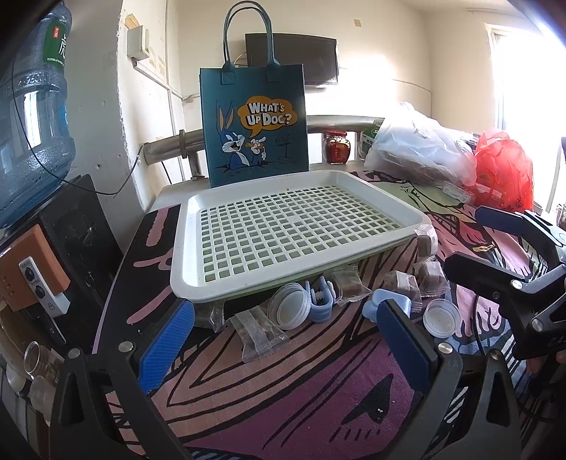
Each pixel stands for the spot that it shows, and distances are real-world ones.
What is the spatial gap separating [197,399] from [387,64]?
250.9cm

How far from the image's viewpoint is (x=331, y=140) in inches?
23.33

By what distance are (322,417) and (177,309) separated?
11.6 cm

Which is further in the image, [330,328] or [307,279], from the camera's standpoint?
[307,279]

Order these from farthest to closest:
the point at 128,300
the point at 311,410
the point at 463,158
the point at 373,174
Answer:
the point at 373,174
the point at 463,158
the point at 128,300
the point at 311,410

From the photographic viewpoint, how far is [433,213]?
0.33 meters

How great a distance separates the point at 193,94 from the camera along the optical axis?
1.21 m

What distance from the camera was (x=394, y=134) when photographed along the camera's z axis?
0.48 m

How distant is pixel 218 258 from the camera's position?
24.3cm

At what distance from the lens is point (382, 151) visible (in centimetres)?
49.5

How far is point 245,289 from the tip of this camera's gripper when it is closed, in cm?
5.1

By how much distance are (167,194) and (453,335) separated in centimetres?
60.4

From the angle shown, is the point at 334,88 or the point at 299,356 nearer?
the point at 299,356

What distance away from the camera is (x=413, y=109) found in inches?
15.34

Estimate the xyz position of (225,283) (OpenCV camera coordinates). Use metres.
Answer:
(-0.049, 0.038, 0.173)

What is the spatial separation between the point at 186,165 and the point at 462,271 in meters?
1.19

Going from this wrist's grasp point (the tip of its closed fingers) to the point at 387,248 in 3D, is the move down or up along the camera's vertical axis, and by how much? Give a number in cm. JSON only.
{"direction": "up", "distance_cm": 2.3}

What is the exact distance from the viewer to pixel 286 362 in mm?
147

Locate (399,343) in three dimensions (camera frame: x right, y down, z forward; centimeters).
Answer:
(5.3, 4.9, 8.1)

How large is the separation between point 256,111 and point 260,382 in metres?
0.53

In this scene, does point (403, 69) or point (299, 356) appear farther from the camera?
point (403, 69)

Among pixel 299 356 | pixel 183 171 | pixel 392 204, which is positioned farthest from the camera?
pixel 183 171

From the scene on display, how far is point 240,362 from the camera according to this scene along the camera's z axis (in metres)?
0.15

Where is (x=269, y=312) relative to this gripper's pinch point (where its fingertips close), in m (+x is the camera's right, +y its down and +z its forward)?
(-0.013, 0.032, 0.054)

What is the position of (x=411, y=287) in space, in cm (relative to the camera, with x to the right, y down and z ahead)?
(12.1, 4.8, 17.8)

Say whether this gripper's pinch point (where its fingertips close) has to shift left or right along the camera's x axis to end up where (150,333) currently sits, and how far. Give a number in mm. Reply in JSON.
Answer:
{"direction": "left", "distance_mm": 55}

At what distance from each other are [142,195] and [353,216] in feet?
1.53
